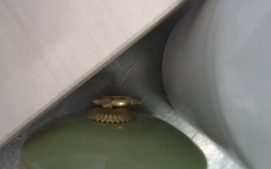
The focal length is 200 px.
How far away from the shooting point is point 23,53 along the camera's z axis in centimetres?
6.0

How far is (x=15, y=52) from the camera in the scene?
0.06m

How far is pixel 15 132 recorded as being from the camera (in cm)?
6.2

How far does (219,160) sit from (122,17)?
108 millimetres

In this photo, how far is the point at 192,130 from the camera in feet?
0.42

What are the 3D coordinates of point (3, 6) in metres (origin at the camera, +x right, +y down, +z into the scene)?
(-0.042, -0.023, 0.059)

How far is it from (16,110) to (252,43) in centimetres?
6.7

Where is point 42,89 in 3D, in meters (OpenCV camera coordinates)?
(-0.030, 0.002, 0.061)

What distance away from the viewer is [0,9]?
0.06m

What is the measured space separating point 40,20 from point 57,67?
0.01 meters

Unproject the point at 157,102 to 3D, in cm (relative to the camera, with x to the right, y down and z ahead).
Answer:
(1.2, 1.1, 12.8)

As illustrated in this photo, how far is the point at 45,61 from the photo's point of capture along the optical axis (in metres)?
0.06

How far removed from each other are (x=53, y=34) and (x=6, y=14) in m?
0.02

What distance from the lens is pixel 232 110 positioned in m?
0.05

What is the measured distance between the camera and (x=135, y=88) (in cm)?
12.7

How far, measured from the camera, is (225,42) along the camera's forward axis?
0.05 metres
